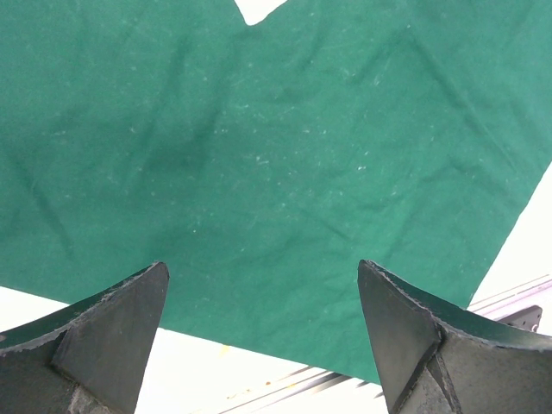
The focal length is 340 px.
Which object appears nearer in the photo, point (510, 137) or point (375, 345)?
point (375, 345)

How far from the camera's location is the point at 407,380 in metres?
0.094

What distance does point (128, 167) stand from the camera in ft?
0.682

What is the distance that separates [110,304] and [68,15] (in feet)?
0.537

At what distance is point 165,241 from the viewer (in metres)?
0.231

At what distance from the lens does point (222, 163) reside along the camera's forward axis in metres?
0.235

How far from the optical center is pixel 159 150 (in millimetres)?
213

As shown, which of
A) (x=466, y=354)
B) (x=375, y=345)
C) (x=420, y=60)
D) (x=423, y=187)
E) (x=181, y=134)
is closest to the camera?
(x=466, y=354)

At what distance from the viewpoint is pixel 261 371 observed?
30.8 centimetres

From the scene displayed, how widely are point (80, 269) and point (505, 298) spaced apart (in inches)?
21.37

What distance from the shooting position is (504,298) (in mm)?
487

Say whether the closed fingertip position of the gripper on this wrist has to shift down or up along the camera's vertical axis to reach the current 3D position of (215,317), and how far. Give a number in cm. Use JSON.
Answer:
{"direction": "down", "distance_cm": 6.2}

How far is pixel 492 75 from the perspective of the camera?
33.7 centimetres

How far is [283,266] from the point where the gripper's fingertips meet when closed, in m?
0.137

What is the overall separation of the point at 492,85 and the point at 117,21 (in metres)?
0.344

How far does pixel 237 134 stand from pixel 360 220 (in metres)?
0.142

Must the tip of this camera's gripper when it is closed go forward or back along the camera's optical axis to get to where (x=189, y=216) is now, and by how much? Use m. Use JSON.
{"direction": "forward", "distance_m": 0.086}

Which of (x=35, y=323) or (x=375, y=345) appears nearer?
(x=35, y=323)

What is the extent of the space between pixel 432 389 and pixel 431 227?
1.007ft

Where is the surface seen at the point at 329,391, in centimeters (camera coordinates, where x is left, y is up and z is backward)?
(-5.1, -19.5, -35.9)

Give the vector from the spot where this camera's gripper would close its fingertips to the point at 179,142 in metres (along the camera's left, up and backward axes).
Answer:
(0.058, 0.068, -0.069)

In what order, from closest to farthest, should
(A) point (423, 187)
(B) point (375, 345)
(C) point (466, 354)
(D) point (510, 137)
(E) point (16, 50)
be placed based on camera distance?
(C) point (466, 354), (B) point (375, 345), (E) point (16, 50), (A) point (423, 187), (D) point (510, 137)

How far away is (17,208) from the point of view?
187mm

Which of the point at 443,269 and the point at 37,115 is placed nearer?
the point at 37,115

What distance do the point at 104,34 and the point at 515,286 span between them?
57.9 cm

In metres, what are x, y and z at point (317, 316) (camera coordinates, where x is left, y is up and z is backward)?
(-0.034, -0.100, -0.318)

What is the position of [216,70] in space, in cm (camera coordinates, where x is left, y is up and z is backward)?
(4.2, 9.0, -21.6)
